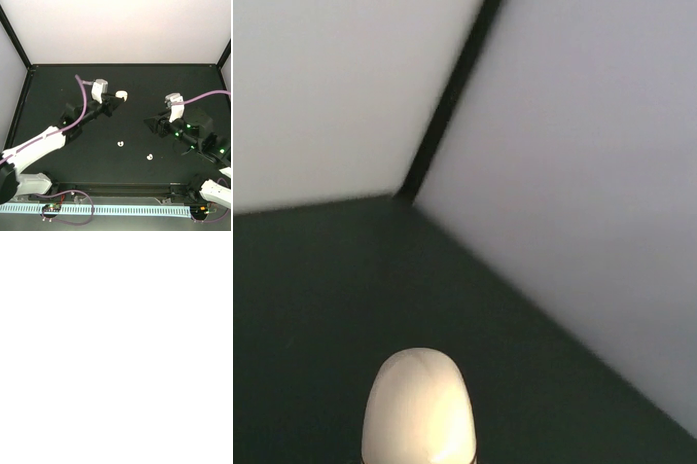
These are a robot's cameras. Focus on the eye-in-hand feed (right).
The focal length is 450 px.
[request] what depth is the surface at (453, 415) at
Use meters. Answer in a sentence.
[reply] The depth at the surface at (453, 415) is 0.084 m.
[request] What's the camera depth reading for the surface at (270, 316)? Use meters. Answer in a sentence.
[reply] The depth of the surface at (270, 316) is 0.460 m.
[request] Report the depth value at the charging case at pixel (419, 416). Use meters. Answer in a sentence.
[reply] The camera sees the charging case at pixel (419, 416) at a depth of 0.081 m.
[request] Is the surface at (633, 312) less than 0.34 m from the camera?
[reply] no
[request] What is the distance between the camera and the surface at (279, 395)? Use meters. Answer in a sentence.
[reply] The depth at the surface at (279, 395) is 0.390 m.
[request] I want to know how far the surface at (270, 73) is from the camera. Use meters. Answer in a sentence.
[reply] Along the camera's viewing axis, the surface at (270, 73) is 0.509 m out.
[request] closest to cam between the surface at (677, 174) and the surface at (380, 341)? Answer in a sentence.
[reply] In the depth comparison of the surface at (677, 174) and the surface at (380, 341), the closer one is the surface at (380, 341).
